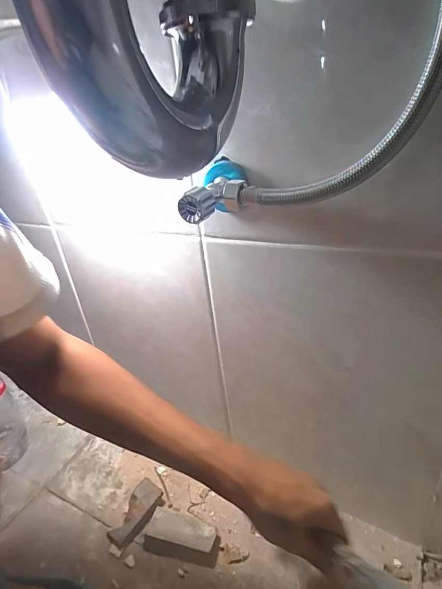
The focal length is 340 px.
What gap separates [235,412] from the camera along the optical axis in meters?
0.471

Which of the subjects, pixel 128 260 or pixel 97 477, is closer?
pixel 128 260

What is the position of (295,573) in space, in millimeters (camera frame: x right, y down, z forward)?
(86, 322, 398)

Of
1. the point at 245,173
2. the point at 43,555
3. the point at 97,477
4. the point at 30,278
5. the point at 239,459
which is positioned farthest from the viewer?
the point at 97,477

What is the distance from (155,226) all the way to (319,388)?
25.7 centimetres

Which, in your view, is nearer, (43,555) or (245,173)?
(245,173)

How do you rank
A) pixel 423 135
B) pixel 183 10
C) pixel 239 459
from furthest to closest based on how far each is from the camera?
1. pixel 239 459
2. pixel 423 135
3. pixel 183 10

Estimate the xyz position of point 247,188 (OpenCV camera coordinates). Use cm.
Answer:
(2.2, -8.9, 28.7)

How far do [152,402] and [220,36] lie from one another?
1.019 ft

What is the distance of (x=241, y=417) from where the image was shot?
1.545 ft

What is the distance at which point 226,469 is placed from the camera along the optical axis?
0.323 m

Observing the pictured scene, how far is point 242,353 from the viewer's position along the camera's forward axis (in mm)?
417

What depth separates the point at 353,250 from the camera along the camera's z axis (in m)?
0.293

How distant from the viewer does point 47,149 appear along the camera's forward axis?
0.400 meters

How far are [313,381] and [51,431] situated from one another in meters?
0.498

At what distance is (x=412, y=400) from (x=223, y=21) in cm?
33.3

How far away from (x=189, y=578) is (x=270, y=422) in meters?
0.200

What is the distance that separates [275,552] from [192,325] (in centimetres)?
29.4

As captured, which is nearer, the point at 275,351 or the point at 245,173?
the point at 245,173

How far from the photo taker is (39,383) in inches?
13.71

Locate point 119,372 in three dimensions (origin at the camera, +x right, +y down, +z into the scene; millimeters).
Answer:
(-106, 81, 360)

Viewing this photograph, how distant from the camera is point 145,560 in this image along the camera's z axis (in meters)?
0.425

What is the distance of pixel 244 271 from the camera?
35.8 centimetres
